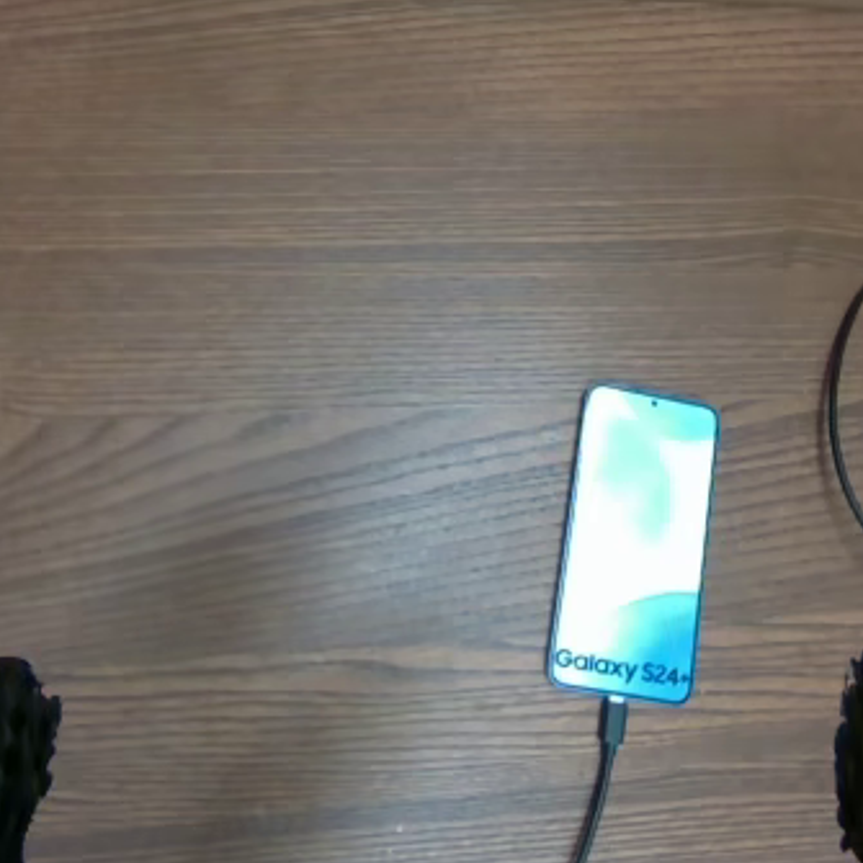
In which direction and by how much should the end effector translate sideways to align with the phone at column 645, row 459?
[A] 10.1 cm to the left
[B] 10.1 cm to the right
[B]

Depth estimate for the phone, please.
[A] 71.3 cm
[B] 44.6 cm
[B]

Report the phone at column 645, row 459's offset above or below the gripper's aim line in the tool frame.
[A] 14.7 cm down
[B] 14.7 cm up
[A]

